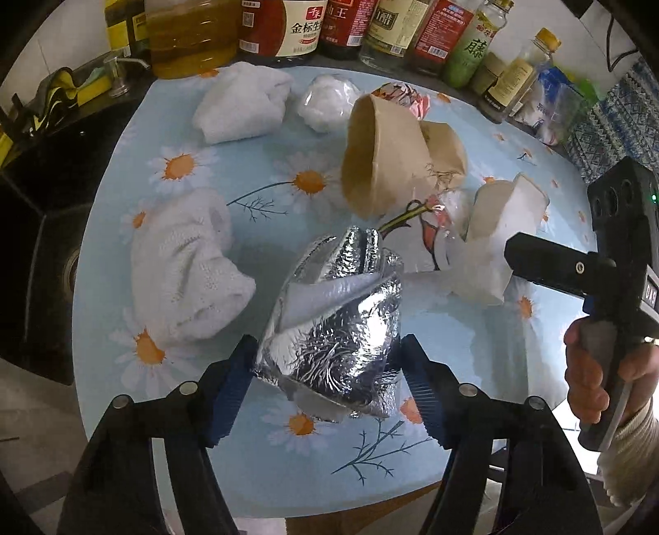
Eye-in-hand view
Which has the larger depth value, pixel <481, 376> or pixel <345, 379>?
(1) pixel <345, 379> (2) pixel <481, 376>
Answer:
(2) pixel <481, 376>
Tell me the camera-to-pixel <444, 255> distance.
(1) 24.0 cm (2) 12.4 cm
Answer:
(2) 12.4 cm
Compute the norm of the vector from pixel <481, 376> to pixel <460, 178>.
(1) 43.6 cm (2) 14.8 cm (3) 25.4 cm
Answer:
(2) 14.8 cm
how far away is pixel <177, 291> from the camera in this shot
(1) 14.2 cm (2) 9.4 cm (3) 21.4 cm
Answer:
(2) 9.4 cm
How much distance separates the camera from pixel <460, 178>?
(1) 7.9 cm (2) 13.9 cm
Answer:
(2) 13.9 cm
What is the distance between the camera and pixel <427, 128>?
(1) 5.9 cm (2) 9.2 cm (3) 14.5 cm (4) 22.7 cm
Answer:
(3) 14.5 cm
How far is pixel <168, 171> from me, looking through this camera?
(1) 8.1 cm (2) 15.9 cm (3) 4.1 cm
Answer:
(2) 15.9 cm
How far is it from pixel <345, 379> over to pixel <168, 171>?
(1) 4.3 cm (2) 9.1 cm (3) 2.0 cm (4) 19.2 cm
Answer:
(4) 19.2 cm
